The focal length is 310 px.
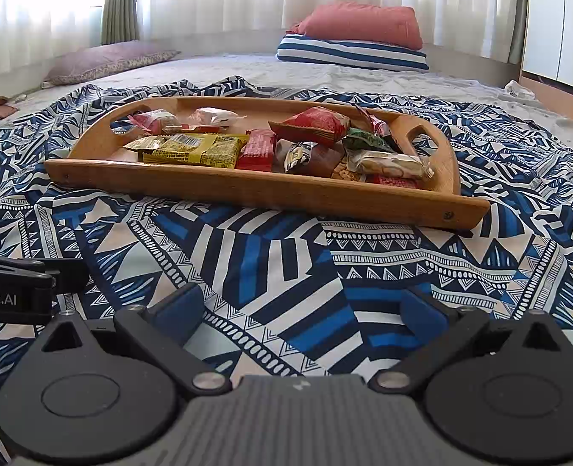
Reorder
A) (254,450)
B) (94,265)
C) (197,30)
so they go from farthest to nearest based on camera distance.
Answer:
(197,30) > (94,265) > (254,450)

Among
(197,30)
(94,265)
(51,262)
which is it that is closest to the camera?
(51,262)

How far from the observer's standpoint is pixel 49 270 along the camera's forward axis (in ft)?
0.396

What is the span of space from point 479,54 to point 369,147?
1.647 m

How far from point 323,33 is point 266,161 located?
3.938 ft

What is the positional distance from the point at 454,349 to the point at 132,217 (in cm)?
20.4

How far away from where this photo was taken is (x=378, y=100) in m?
0.549

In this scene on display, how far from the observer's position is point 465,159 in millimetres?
307

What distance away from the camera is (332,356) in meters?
0.122

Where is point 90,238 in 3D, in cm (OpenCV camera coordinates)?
(-13.1, 0.6, 18.1)

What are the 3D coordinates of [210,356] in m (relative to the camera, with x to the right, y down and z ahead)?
(-0.031, 0.051, 0.120)

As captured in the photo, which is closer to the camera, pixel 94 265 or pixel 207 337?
pixel 207 337

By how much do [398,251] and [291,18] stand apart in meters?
1.618

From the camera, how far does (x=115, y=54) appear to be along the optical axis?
120.4 cm

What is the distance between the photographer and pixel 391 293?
156mm

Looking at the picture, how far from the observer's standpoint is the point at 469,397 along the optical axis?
0.046 m

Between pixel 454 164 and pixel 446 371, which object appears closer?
pixel 446 371

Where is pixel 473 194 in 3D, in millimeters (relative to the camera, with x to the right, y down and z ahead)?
(160, -31, 236)

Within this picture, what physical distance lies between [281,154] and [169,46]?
1764mm

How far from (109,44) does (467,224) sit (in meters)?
1.908

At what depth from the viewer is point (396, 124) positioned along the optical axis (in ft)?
1.221

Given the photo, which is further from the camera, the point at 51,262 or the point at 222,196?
the point at 222,196

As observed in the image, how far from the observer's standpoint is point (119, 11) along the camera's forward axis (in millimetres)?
1261
